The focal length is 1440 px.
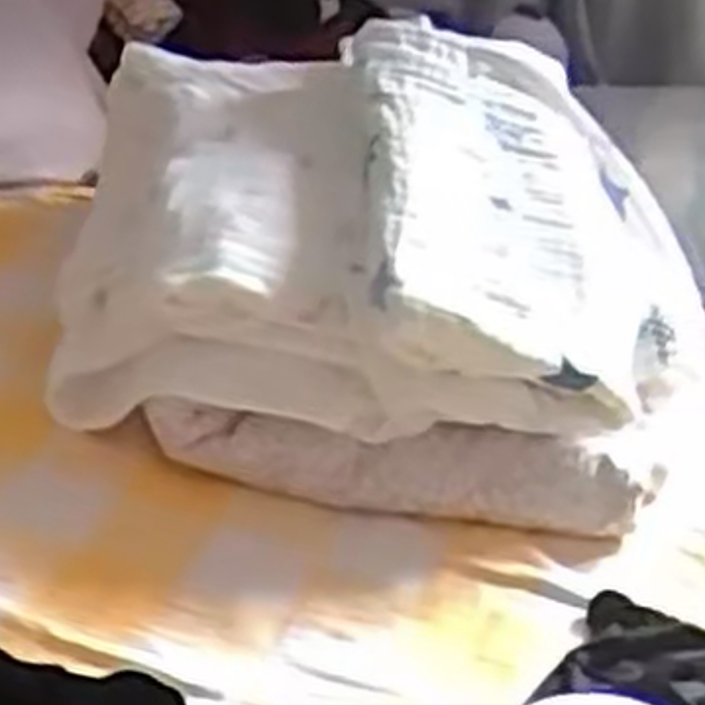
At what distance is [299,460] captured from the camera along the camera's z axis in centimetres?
100.4

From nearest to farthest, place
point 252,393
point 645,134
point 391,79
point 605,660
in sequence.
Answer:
point 605,660 < point 252,393 < point 391,79 < point 645,134

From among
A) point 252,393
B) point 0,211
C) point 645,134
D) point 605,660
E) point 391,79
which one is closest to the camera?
point 605,660

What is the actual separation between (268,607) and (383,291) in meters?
0.220

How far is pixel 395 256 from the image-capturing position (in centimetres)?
97.9

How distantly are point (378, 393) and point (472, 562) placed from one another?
134mm

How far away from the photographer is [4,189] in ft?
4.434

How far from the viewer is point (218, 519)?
1.039 meters

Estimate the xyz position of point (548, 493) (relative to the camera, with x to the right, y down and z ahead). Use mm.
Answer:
(136, 99, 1005)

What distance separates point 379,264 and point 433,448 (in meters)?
0.137

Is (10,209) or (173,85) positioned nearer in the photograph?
(173,85)

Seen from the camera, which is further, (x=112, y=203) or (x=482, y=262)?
(x=112, y=203)

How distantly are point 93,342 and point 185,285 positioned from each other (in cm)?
11.2

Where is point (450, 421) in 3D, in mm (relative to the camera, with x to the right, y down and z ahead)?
(69, 49, 1014)

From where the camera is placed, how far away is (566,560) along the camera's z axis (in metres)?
1.010

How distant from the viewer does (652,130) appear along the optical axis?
1.651 metres

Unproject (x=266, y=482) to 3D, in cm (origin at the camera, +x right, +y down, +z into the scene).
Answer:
(-6.1, 9.2, 101.4)

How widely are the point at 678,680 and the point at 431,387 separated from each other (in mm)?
260

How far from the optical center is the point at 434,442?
101.8 centimetres

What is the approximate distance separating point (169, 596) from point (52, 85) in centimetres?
75.3

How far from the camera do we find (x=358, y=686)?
84.8cm

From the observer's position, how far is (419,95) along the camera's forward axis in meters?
1.086

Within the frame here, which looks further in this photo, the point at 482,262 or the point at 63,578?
the point at 482,262
